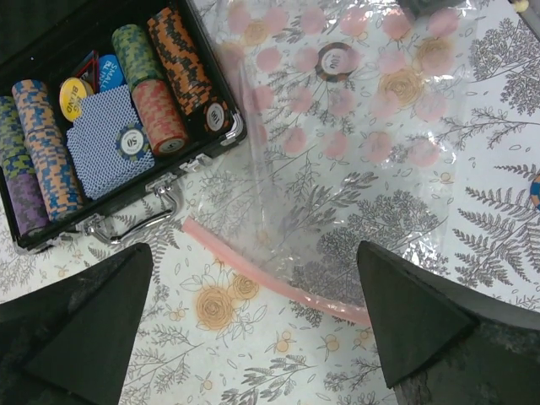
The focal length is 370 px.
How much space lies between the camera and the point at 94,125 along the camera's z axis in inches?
15.66

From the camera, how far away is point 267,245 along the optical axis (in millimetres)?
362

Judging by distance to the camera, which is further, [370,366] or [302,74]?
[302,74]

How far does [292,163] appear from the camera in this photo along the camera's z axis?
36.4cm

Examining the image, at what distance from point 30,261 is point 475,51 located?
534mm

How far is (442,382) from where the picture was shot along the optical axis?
0.278 feet

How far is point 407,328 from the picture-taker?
0.339 feet

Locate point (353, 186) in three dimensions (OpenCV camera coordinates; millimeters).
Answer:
(78, -15, 346)

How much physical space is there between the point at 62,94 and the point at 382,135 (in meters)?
0.365

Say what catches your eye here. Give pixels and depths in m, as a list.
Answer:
- zipper (266, 274): 0.359 m
- zip-top bag (350, 143): 0.351 m

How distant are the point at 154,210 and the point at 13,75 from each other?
0.247 meters

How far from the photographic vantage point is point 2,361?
62 mm

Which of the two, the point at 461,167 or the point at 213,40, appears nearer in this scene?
the point at 461,167

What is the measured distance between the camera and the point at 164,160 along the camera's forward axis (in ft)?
1.243

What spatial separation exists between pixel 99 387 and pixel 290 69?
0.340 meters

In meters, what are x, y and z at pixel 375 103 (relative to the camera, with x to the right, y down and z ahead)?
(0.099, -0.093, 0.348)

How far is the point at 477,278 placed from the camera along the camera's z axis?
311 millimetres

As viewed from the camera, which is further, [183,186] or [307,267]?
[183,186]
